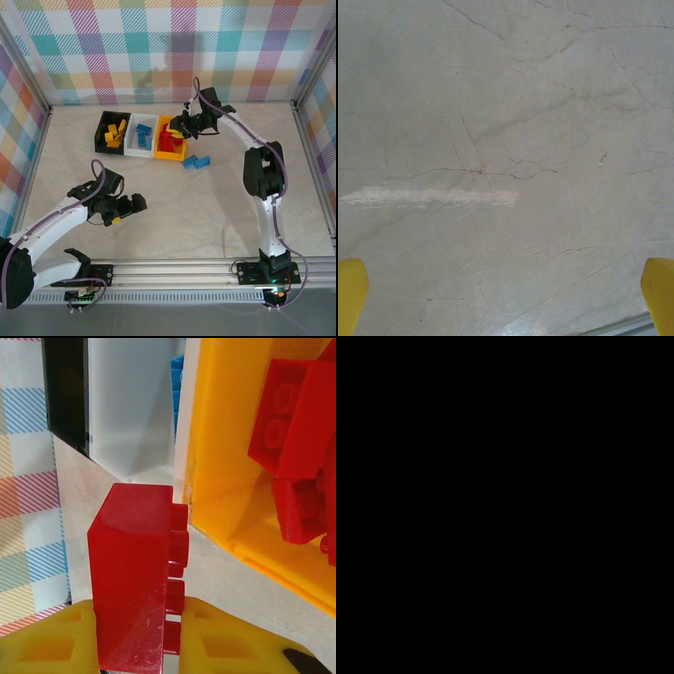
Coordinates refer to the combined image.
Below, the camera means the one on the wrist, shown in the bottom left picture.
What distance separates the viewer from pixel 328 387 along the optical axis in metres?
0.13

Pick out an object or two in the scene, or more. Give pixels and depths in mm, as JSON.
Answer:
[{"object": "red brick", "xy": [132, 578], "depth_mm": 74}]

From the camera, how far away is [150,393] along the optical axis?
255 millimetres

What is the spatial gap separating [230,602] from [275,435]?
0.560 ft

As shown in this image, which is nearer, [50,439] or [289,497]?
[289,497]

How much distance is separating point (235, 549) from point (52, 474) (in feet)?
1.84

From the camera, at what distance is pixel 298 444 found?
0.461ft

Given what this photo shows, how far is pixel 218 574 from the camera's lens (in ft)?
0.91

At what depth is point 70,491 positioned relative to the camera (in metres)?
0.56

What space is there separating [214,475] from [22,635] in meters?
0.12

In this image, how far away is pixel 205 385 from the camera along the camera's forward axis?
0.450 feet

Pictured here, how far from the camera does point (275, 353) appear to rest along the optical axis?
0.15 m

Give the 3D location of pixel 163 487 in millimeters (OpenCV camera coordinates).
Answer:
(-1, -6, 94)

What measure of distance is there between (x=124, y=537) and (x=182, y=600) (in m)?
0.03

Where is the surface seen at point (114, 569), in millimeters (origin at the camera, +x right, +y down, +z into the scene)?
(-13, 15, 74)

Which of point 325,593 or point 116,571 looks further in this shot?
point 325,593

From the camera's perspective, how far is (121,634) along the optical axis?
8.2 centimetres

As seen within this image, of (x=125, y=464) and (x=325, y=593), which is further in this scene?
(x=125, y=464)
